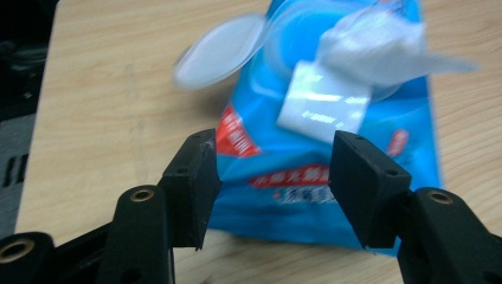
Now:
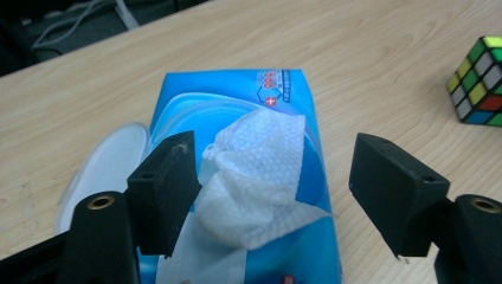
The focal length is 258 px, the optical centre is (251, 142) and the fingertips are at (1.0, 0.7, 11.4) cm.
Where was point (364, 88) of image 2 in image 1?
[459, 50]
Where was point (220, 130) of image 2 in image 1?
[341, 18]
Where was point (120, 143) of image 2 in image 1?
[234, 28]
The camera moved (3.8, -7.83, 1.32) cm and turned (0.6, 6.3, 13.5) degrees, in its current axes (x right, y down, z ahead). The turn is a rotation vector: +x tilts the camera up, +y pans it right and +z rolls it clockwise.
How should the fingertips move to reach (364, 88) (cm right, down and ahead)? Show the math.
Same point in image 1: (459, 50)
Lens distortion: small
Without the rotation = (459, 50) rotated by (-0.6, -6.3, -13.5) degrees = (391, 20)
Shift in y = 20 − 88 = -68 px
Pixels from centre = 20 − 142 = -122 px
Depth = (focal length × move down − pixels from centre × move ahead) / shift = (258 × (-7.83) − (-122) × 1.32) / (-68) = (-2020.14 − (-161.04)) / (-68) = -1859.1 / (-68) = 27.3 cm
Right of the camera = (x − centre x) × depth / focal length = (364 − 251) × 27.3 / 258 = 12.0 cm
Down from the camera = (y − centre y) × depth / focal length = (88 − 142) × 27.3 / 258 = -5.7 cm
Offset = (right, down, depth) − fingertips = (12.0, -5.7, 27.3) − (1.0, 0.7, 11.4) = (11.0, -6.4, 15.9) cm
Would the fingertips close on that exact spot? no
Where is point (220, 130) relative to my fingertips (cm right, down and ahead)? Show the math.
Same point in image 1: (341, 18)
Lens distortion: small
Without the rotation = (341, 18) rotated by (-0.6, -6.3, -13.5) degrees = (280, 11)
Shift in y = 11 − 130 = -119 px
Pixels from centre = 11 − 142 = -131 px
Depth = (focal length × move down − pixels from centre × move ahead) / shift = (258 × (-7.83) − (-131) × 1.32) / (-119) = (-2020.14 − (-172.92)) / (-119) = -1847.22 / (-119) = 15.5 cm
Right of the camera = (x − centre x) × depth / focal length = (220 − 251) × 15.5 / 258 = -1.9 cm
Down from the camera = (y − centre y) × depth / focal length = (130 − 142) × 15.5 / 258 = -0.7 cm
Offset = (right, down, depth) − fingertips = (-1.9, -0.7, 15.5) − (1.0, 0.7, 11.4) = (-2.9, -1.4, 4.1) cm
Would the fingertips close on that exact spot? no
